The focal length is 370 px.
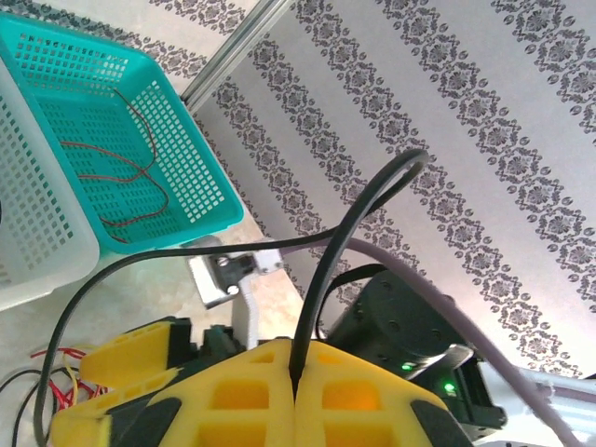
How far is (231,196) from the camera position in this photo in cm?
60.9

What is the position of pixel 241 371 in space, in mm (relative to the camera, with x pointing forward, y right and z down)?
(74, -10, 29)

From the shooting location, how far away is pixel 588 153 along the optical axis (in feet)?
1.851

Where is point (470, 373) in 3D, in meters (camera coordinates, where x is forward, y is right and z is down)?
(0.274, 0.135, 0.111)

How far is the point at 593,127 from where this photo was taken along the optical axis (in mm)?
555

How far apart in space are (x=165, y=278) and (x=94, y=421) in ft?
1.342

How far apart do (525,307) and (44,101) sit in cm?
86.8

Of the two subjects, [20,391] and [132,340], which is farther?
[20,391]

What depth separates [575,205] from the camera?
0.584 m

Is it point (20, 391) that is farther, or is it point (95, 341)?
point (95, 341)

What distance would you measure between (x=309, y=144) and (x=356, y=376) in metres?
0.744

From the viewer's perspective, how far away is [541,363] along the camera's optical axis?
0.654 meters

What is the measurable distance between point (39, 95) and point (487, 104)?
71.6 centimetres

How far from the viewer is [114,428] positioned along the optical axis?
162 millimetres

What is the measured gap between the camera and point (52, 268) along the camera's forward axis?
1.289 feet

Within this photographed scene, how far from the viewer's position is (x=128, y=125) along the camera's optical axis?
2.137 feet

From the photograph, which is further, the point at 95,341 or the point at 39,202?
the point at 95,341
